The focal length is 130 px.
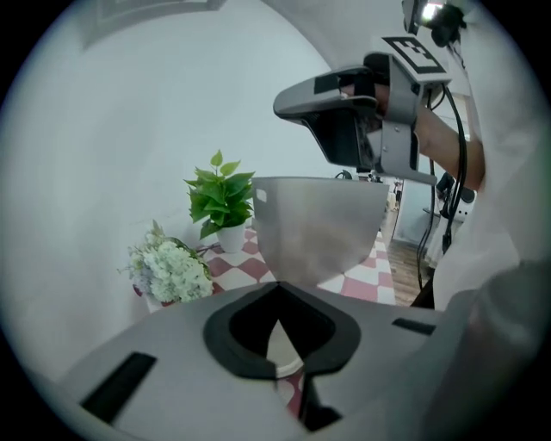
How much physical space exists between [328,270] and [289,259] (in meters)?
0.112

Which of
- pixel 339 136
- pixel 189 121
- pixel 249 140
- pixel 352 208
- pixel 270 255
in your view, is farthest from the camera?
pixel 249 140

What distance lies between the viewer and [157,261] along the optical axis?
0.186 m

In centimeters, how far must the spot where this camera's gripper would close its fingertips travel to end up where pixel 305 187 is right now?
12.1

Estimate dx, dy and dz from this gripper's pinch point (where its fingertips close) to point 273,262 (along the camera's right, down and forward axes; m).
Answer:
(-0.014, 0.040, 0.160)

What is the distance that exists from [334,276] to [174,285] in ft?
1.134

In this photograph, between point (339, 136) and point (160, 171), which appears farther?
point (160, 171)

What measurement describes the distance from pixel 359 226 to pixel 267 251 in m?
0.218

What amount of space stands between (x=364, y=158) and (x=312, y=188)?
0.077m

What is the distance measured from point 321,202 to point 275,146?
62.0cm

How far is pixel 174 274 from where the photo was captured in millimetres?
188

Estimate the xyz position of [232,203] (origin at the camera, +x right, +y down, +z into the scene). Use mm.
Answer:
(-105, -37, 298)

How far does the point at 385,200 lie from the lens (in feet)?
0.913

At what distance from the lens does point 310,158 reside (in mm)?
972

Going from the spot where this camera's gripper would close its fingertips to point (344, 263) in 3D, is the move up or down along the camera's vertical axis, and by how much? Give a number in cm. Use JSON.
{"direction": "down", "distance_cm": 5.7}

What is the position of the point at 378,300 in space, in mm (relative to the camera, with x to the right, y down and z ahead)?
(220, 175, 209)

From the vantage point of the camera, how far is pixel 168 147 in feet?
1.042

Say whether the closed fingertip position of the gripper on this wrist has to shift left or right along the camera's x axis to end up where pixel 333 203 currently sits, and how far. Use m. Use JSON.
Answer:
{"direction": "right", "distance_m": 0.086}

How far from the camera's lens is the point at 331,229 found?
0.221 metres

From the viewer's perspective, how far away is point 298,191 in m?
0.175

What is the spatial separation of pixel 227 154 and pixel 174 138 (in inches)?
8.38

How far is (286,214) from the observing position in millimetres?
191

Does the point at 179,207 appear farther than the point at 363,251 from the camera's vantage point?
Yes

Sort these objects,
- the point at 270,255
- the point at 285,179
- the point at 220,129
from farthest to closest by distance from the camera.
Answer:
the point at 220,129
the point at 270,255
the point at 285,179

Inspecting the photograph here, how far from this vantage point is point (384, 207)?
0.944ft

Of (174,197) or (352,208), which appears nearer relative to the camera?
(352,208)

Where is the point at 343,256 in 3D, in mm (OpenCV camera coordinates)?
(155, 85, 270)
